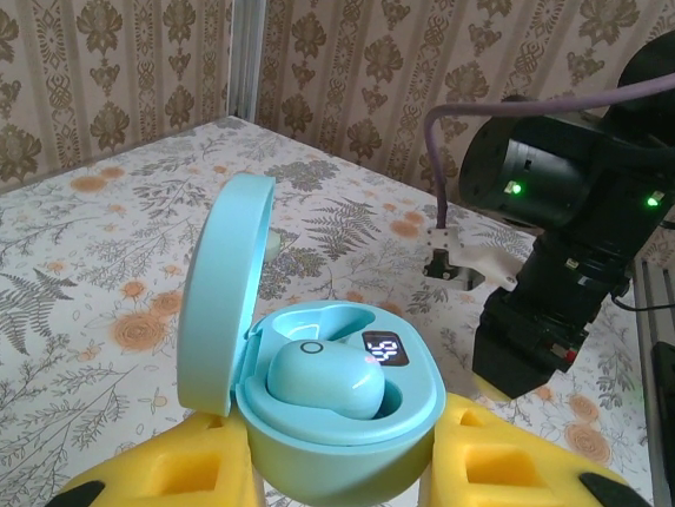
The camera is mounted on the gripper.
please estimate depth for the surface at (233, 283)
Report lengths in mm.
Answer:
Maybe 71 mm.
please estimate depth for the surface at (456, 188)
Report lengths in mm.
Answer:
Maybe 778 mm.
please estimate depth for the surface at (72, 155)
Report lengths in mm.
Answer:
Maybe 621 mm.
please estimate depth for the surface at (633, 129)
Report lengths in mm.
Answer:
Maybe 275 mm.
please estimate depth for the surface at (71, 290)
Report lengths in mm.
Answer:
Maybe 418 mm.
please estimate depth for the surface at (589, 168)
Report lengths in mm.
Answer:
Maybe 270 mm.
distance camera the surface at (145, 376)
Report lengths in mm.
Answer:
About 361 mm from the camera.
